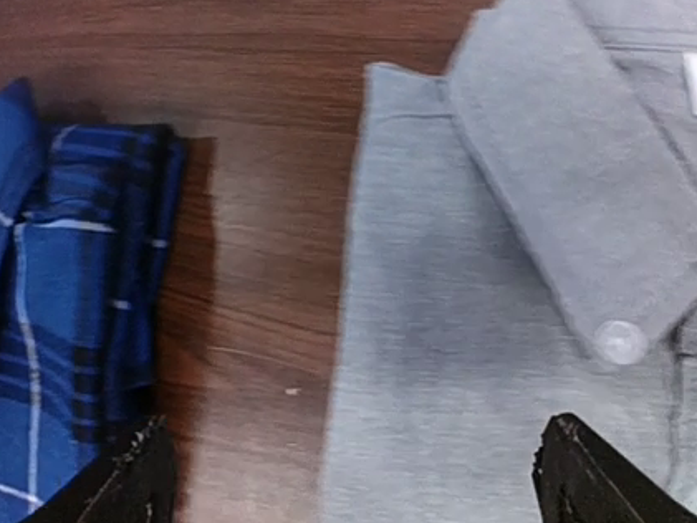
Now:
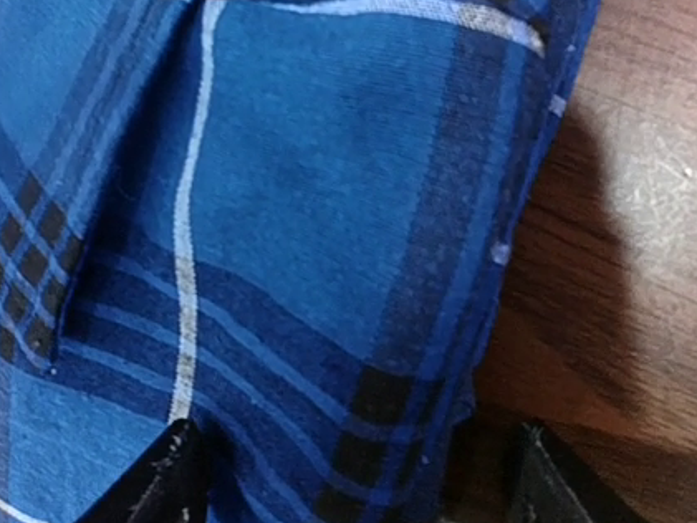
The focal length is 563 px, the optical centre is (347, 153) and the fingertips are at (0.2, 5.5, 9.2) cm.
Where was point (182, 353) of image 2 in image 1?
[32, 368]
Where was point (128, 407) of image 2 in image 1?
[16, 400]
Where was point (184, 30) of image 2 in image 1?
[10, 236]
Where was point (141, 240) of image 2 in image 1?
[9, 320]
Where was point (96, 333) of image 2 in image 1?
out of view
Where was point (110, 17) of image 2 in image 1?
out of view
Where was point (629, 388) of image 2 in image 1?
[219, 365]
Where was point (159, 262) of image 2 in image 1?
[17, 328]
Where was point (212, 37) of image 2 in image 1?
[20, 238]
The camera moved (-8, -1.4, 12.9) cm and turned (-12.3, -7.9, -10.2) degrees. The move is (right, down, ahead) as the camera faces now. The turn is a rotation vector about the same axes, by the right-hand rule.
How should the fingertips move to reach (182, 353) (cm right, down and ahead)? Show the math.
In image 1: (32, 368)
Lens distortion: too large to triangulate
Depth by eye ≈ 8.4 cm
Right of the camera ≈ -2.6 cm
Down from the camera ≈ 3.2 cm
From the fingertips = (right, down, depth) - fingertips = (-2.6, 3.2, 8.4) - (0.2, 5.5, 9.2) = (-2.8, -2.3, -0.8) cm
Would closing now pinch that exact spot? no
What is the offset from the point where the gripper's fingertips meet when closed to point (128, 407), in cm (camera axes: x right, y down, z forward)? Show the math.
In image 1: (16, 400)
Lens distortion: too large to triangulate
Depth by eye ≈ 8.9 cm
Right of the camera ≈ -3.9 cm
Down from the camera ≈ 4.6 cm
From the fingertips = (right, down, depth) - fingertips = (-3.9, 4.6, 8.9) - (0.2, 5.5, 9.2) = (-4.1, -0.9, -0.3) cm
Would closing now pinch that exact spot? maybe
